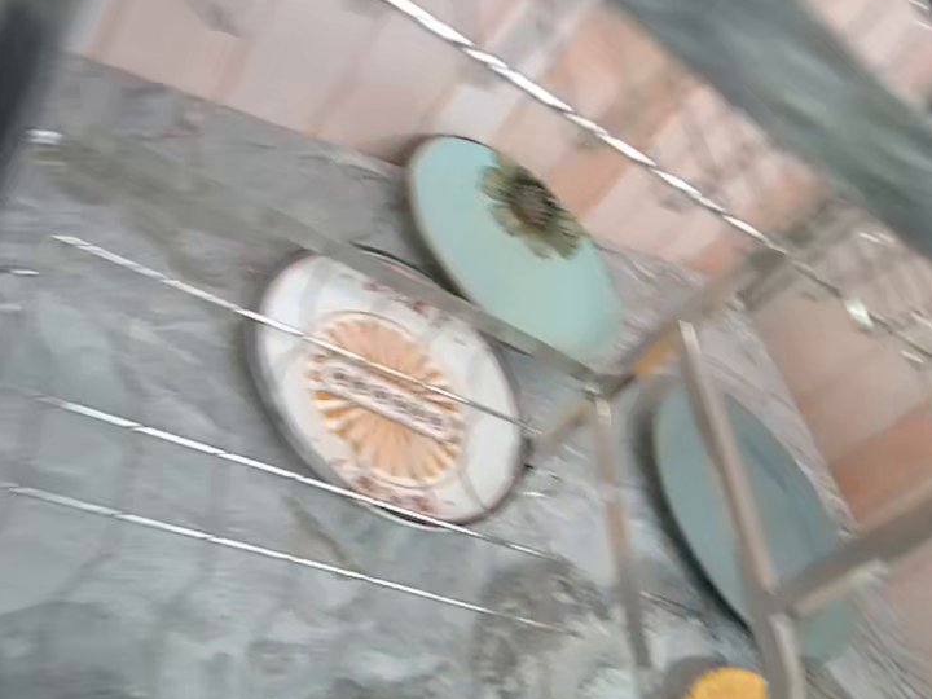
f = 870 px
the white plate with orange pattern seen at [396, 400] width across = 178 millimetres
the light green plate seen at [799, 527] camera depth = 733 millimetres
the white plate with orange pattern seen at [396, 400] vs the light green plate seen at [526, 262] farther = the light green plate
